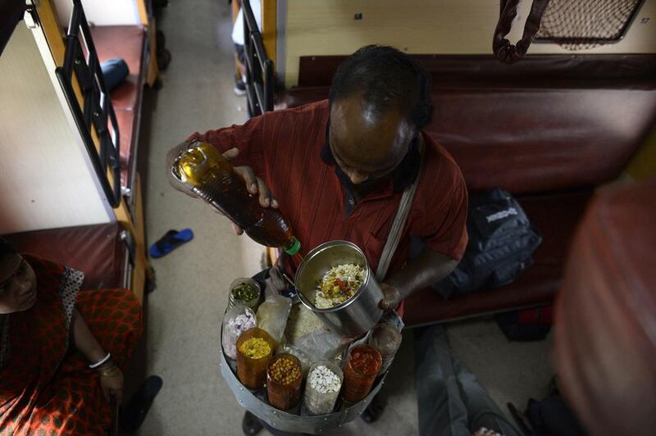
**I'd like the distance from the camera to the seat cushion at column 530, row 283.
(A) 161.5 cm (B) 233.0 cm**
A

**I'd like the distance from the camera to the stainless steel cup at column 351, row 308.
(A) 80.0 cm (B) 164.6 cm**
A

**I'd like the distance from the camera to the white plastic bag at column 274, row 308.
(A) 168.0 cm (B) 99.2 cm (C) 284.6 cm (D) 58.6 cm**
B

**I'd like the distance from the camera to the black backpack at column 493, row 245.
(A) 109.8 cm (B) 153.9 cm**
B

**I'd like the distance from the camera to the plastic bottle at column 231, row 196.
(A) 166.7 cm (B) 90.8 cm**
B

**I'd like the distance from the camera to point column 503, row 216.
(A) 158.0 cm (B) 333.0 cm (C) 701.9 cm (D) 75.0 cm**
A

